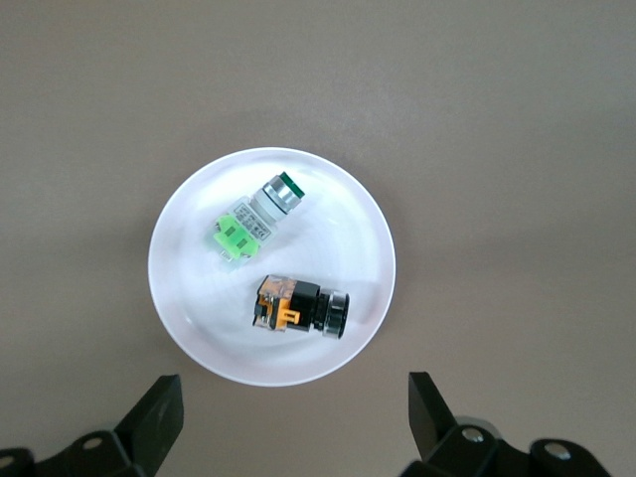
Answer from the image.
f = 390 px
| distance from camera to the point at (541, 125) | 11.7 inches |
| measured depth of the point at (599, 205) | 12.3 inches |
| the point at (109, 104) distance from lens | 10.9 inches |
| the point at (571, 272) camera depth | 12.7 inches |
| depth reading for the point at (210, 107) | 11.1 inches |
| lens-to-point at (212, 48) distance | 10.8 inches |
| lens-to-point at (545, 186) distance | 12.1 inches |
